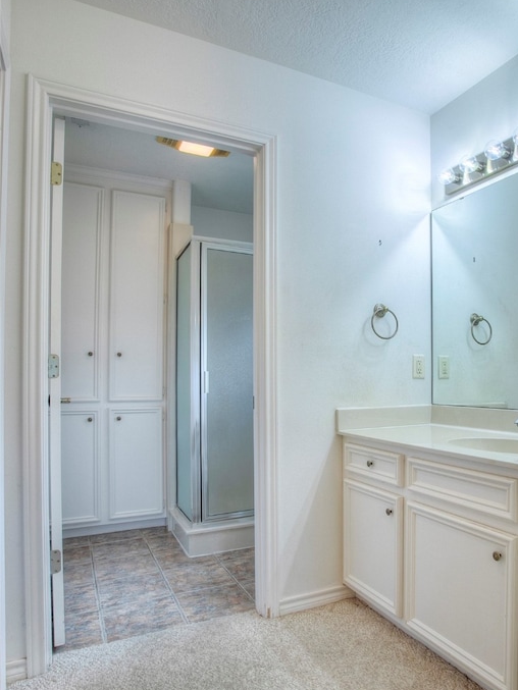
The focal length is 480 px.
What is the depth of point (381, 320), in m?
2.371
